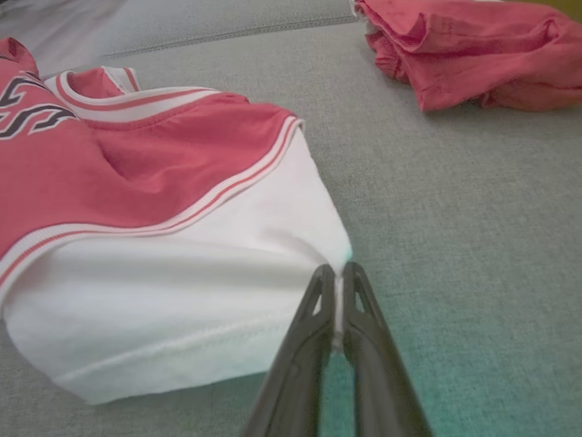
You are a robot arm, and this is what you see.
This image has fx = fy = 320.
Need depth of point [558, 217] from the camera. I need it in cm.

14.1

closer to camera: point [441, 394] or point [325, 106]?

point [441, 394]

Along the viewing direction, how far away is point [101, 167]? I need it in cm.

17.3

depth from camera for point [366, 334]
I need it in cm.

7.2

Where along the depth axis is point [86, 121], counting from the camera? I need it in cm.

21.0

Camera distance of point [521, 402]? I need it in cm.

10.0

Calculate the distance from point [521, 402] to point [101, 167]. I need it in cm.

21.4

